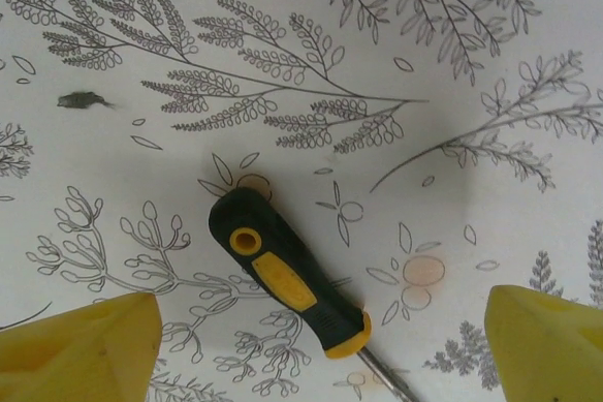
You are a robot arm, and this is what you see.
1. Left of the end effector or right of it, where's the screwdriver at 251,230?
left
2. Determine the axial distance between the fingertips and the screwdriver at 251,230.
1.7 cm
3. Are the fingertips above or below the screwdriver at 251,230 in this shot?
below
